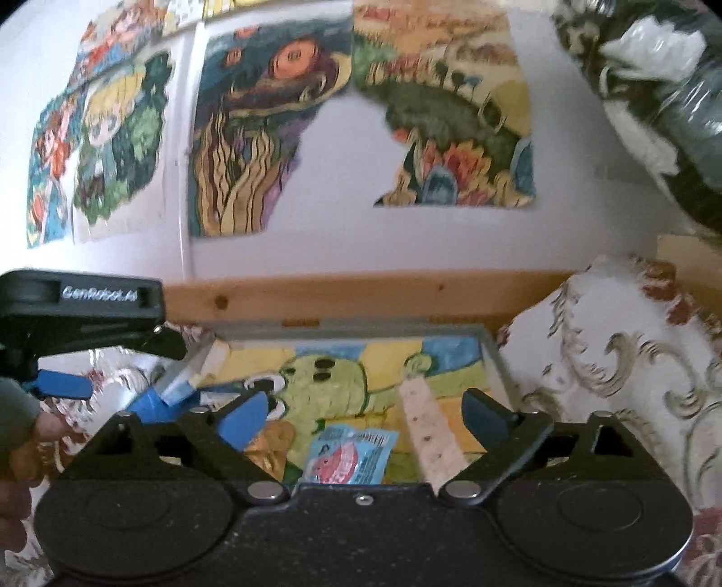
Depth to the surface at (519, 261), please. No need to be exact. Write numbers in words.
Forty-six centimetres
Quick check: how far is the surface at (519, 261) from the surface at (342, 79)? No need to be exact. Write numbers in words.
Thirty-eight centimetres
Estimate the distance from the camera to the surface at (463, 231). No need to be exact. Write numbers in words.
Forty-five centimetres
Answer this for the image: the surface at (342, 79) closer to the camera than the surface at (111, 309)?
No
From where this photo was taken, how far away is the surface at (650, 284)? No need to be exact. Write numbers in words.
Twenty-three centimetres
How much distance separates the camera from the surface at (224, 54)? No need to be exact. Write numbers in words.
Forty centimetres
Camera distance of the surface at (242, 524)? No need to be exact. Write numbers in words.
Four centimetres
